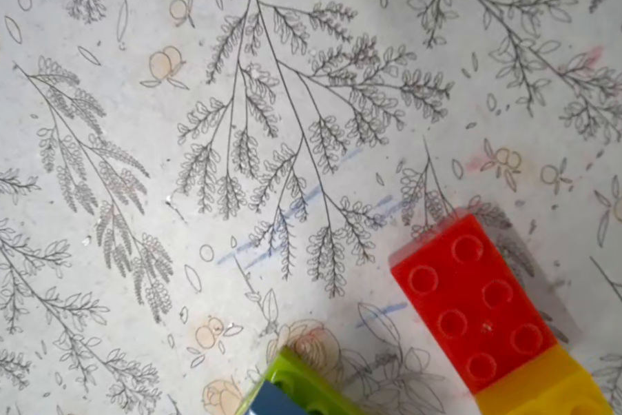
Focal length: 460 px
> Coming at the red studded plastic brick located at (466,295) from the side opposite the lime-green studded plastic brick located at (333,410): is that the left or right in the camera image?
right
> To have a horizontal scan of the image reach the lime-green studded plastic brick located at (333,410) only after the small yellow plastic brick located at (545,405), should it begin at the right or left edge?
right
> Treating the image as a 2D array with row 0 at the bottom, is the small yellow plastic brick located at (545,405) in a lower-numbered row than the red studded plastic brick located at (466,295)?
yes
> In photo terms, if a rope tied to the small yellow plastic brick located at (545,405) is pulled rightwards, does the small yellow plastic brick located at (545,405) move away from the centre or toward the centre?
away from the centre
